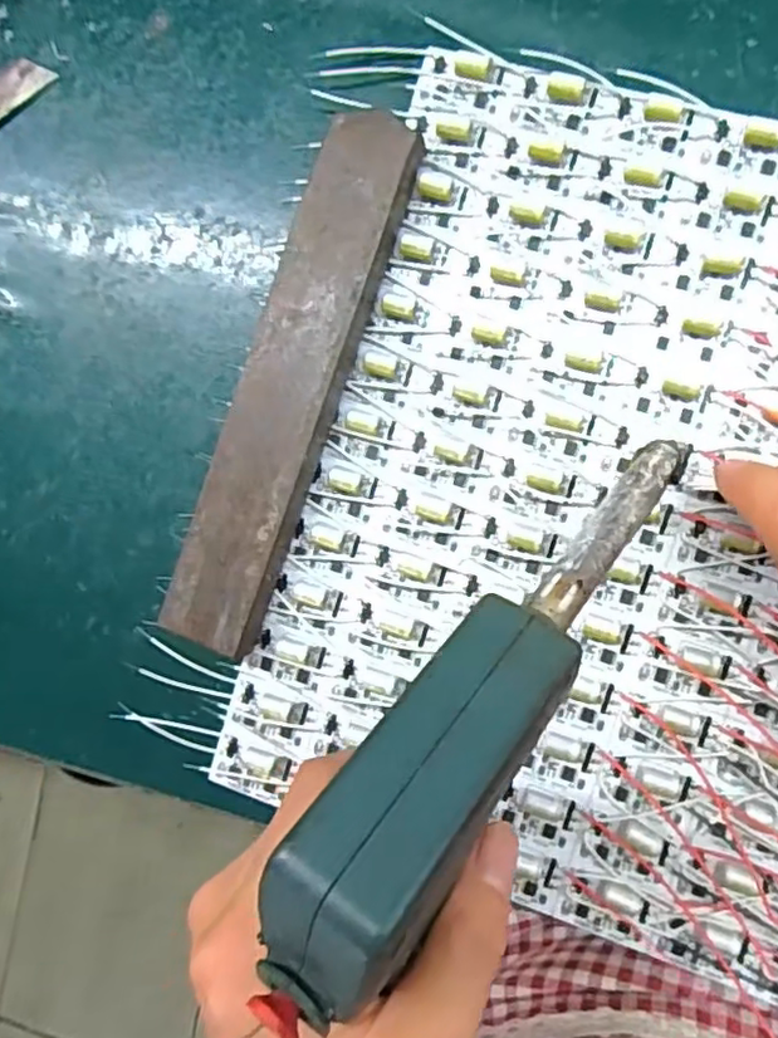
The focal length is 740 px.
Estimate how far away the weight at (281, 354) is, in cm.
27.6
